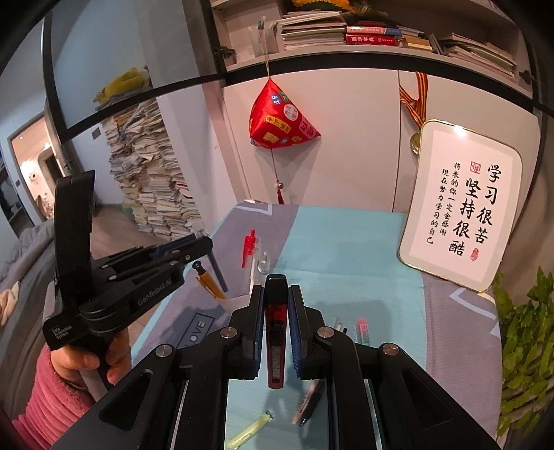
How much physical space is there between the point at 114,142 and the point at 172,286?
4.577 feet

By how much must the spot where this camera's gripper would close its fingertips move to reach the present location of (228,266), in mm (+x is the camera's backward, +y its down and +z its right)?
(-261, 20, -90)

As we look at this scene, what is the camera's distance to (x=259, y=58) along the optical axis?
0.463m

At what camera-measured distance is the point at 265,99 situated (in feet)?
1.528

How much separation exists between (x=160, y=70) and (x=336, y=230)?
29.77 inches

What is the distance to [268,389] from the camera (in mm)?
215

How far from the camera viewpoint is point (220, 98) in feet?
1.876

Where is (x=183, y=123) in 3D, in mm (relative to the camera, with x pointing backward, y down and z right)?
(-613, -391, -316)

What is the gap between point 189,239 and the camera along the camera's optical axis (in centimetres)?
21.4

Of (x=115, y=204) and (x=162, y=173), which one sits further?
(x=115, y=204)

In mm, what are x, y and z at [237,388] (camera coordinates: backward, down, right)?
(-220, 195, -49)

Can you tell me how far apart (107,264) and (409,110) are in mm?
641

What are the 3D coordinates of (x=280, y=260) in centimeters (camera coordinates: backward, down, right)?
(-37.9, 4.4, 0.9)

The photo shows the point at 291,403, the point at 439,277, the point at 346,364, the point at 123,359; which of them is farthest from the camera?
the point at 439,277

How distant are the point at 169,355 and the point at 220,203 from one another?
79.8 cm

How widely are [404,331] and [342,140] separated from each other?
508 millimetres

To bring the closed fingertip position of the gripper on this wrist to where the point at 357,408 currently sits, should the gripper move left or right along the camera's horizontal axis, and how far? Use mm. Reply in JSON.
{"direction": "right", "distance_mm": 21}

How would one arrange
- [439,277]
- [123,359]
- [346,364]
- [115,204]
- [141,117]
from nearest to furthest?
[346,364] → [123,359] → [439,277] → [141,117] → [115,204]

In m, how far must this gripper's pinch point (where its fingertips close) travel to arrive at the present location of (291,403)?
0.177

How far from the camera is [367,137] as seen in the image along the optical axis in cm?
50.7

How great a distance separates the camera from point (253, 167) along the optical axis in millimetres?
724

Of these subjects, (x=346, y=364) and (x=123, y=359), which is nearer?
(x=346, y=364)

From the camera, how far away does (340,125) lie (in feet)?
1.687

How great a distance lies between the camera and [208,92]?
1.729 feet

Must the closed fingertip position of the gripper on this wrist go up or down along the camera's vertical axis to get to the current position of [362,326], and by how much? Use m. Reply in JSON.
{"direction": "down", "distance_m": 0.080}

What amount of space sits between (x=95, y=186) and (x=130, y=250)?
3.289 meters
